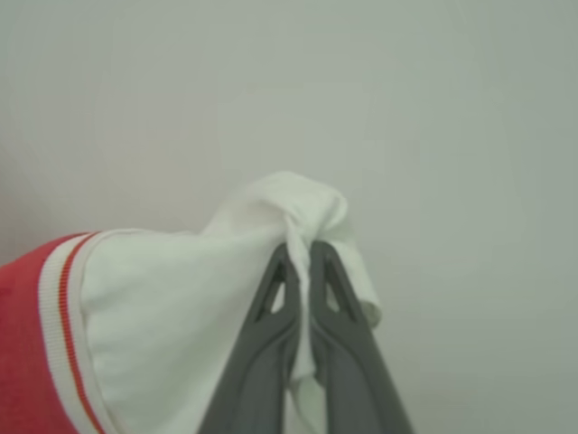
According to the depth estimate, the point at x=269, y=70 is 190 mm from the camera.
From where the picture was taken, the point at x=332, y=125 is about 190 mm away.
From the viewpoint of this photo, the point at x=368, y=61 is 184 mm away.
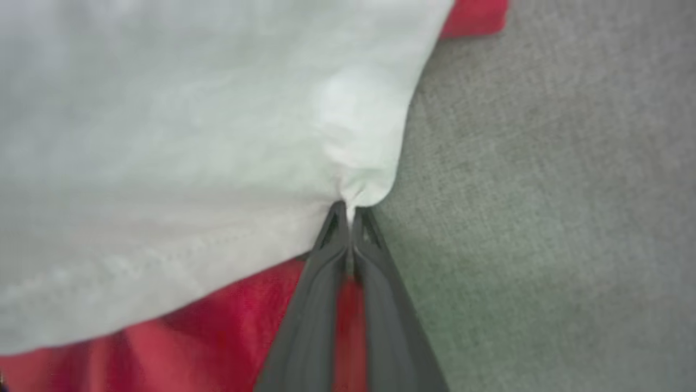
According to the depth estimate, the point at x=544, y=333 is 80 mm from the camera.
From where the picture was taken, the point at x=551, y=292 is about 78 mm away.
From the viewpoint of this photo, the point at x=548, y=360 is 84 mm away.
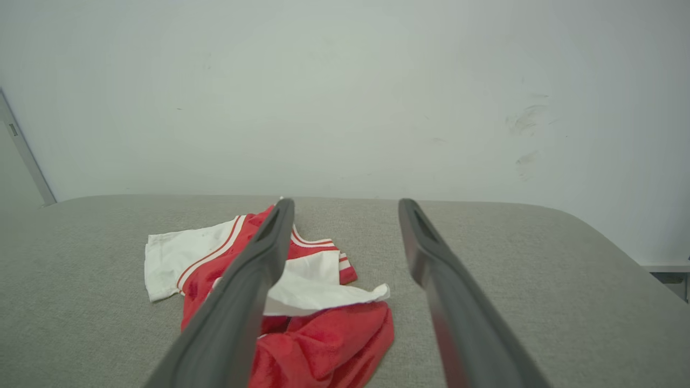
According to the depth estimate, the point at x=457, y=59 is 545 mm from the camera.
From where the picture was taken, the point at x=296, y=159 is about 684 mm away.
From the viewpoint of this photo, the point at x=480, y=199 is 665 mm away.
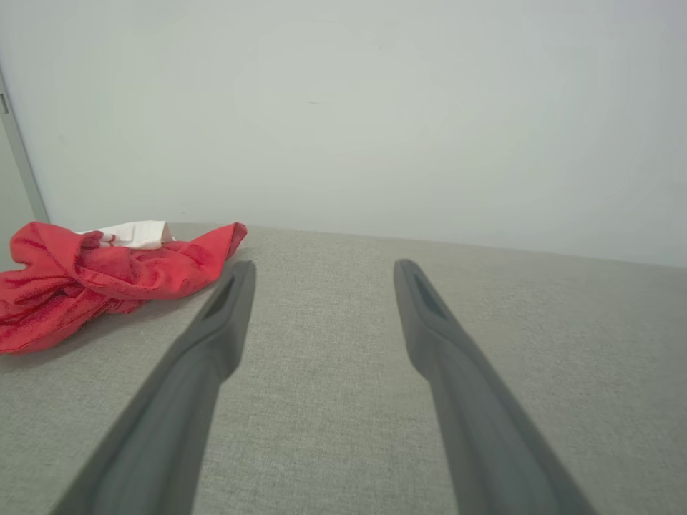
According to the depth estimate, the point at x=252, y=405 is 241 mm from the camera.
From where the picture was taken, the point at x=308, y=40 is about 551 mm away.
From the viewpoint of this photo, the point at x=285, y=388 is 253 mm away.
